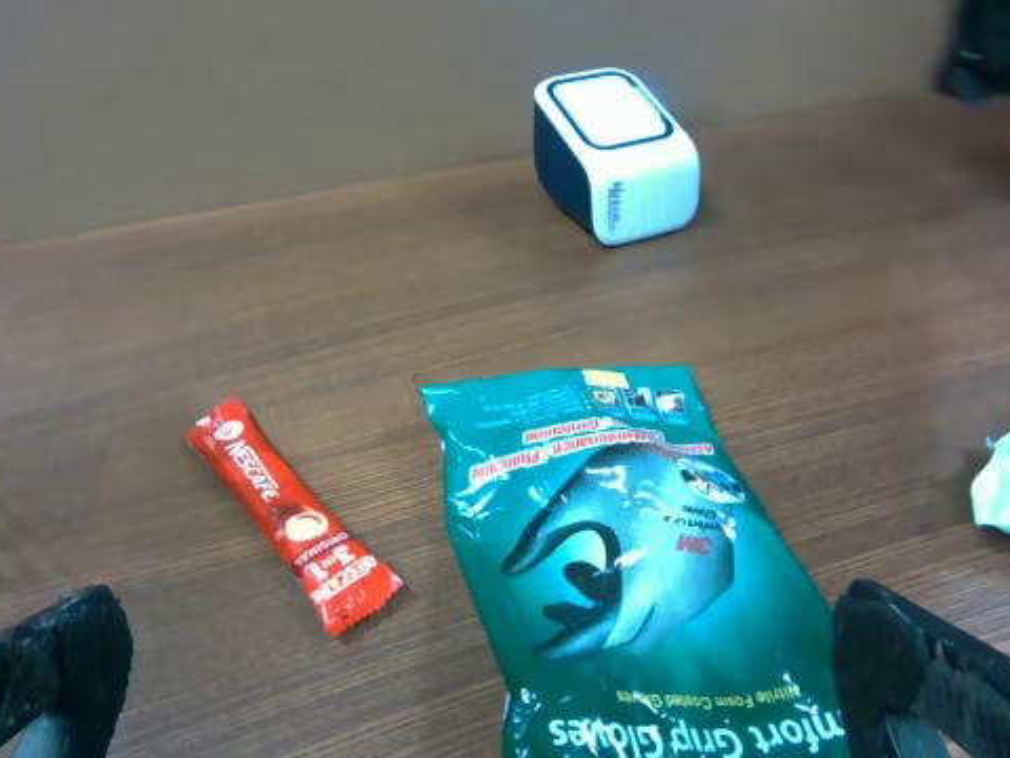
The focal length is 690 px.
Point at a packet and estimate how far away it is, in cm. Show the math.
Location: (653, 609)
Edges: (469, 590), (787, 551)
Size in pixels = √((787 - 469)² + (590 - 551)²) = 320 px
True size ≈ 12.3 cm
Depth = focal length · true size / size in pixels = 690 · 12.3 / 320 = 26.5 cm
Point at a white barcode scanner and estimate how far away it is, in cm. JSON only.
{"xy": [615, 150], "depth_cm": 46.7}
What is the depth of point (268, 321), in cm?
44.3
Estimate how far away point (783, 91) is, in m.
0.68
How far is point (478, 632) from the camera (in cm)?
26.4
